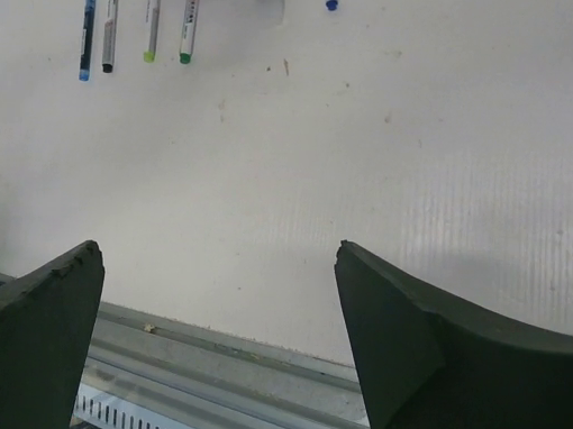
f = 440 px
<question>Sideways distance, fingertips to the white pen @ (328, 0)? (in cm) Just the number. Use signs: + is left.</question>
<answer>-8.5</answer>
